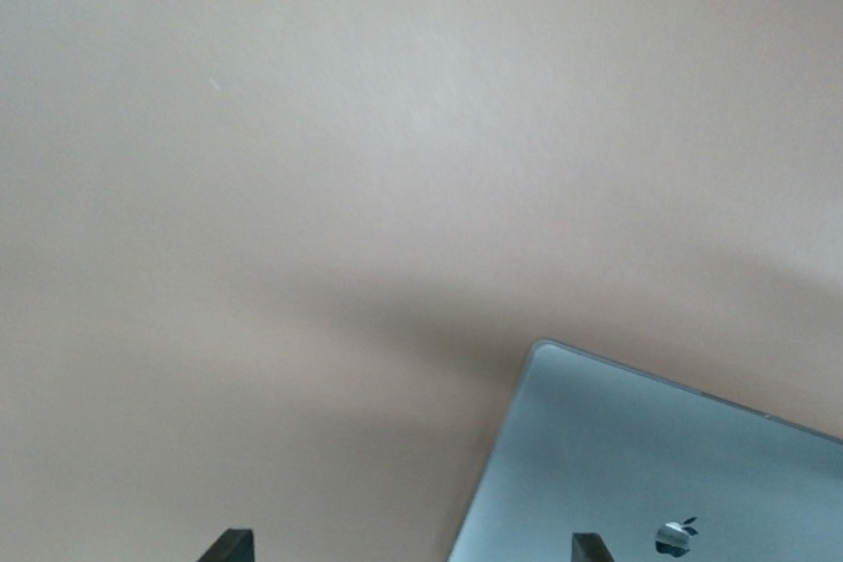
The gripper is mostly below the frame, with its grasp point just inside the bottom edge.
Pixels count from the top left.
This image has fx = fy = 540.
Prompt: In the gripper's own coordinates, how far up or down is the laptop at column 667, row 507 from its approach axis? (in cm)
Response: Move 8.4cm down.

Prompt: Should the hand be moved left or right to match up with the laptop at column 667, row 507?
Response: Going by the photo, right.

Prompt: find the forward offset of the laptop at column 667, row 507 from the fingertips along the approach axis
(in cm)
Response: Something like 23.0cm.

